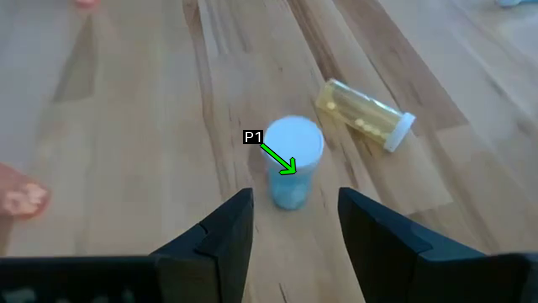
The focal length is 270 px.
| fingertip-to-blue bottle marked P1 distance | 0.4 in |
